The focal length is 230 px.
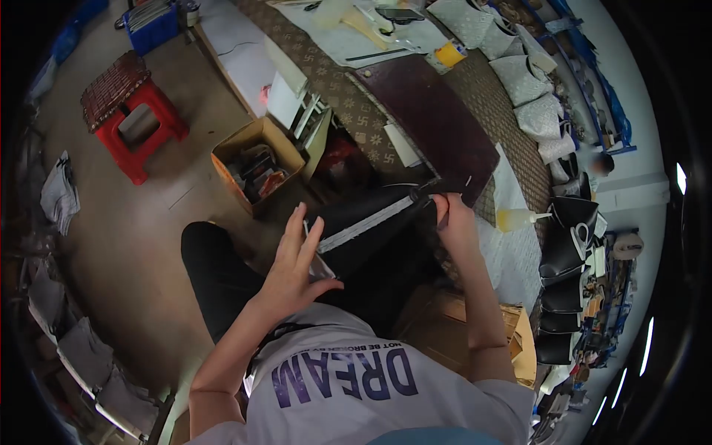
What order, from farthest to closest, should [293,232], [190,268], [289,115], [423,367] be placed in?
1. [289,115]
2. [190,268]
3. [293,232]
4. [423,367]

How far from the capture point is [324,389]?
0.647 feet

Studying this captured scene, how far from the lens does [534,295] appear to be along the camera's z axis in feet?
2.390

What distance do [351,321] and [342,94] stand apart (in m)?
0.468

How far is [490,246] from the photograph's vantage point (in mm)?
553

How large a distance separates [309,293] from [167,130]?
1.127 m

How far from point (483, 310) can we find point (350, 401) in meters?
0.261

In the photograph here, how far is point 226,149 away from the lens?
729 millimetres

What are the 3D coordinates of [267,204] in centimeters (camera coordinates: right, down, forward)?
(-36.7, -11.0, 95.8)

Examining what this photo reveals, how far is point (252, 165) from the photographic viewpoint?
2.732 ft

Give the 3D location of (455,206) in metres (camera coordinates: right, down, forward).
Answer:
(0.162, -0.036, 0.325)

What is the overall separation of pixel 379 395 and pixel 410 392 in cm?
3.8

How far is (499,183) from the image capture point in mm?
621

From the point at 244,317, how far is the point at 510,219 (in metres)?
0.684

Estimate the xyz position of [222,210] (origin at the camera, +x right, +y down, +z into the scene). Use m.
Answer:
(-0.575, -0.087, 0.910)

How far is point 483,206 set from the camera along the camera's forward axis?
1.808 ft

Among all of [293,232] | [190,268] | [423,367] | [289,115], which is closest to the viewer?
[423,367]

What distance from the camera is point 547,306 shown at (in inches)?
28.88

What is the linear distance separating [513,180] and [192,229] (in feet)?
3.639

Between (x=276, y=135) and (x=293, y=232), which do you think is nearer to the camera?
(x=293, y=232)

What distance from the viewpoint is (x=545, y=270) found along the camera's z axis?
2.448 ft

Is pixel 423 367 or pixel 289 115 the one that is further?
pixel 289 115
